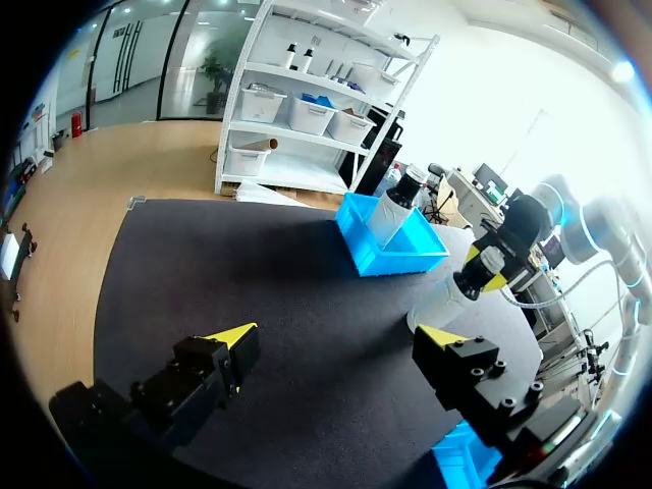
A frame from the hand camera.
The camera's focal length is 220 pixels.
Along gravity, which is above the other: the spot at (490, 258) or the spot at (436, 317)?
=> The spot at (490, 258)
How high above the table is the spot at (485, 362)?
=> 23.3 centimetres
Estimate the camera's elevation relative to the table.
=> 27.7 centimetres
